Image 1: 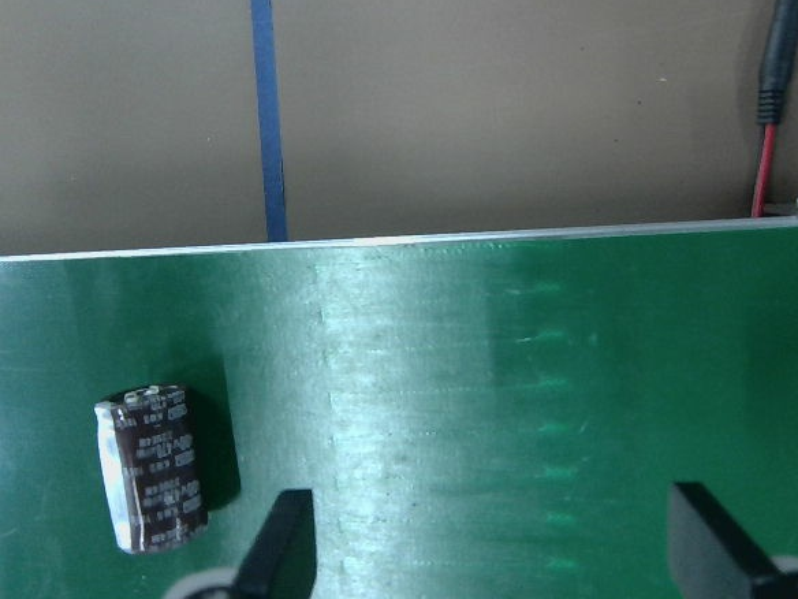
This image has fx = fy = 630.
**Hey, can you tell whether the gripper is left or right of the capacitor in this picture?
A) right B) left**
A) right

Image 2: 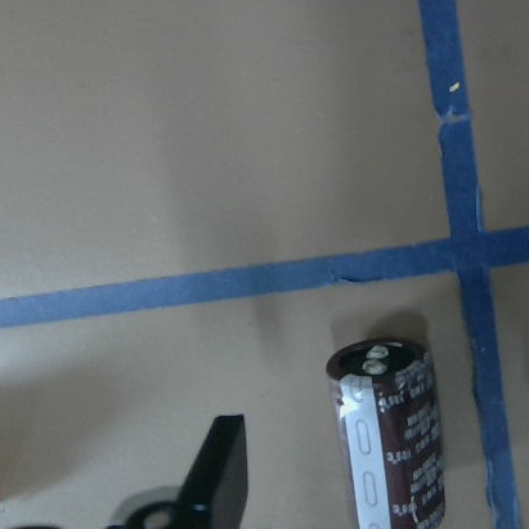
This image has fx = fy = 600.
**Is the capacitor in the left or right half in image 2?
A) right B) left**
A) right

